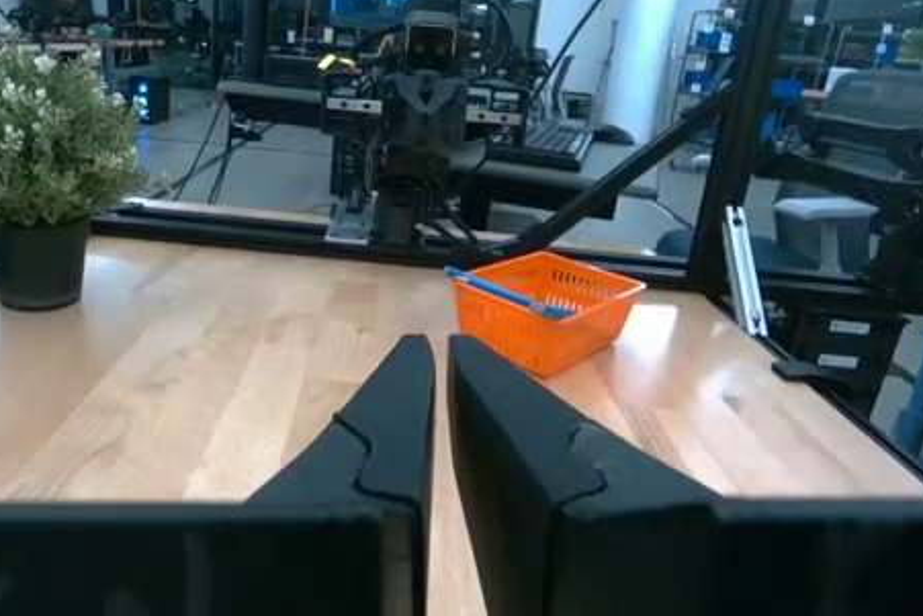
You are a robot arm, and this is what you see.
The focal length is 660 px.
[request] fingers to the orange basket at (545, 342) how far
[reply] About 43.0 cm.
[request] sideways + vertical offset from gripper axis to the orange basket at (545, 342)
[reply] Right by 11.5 cm, then down by 18.8 cm.
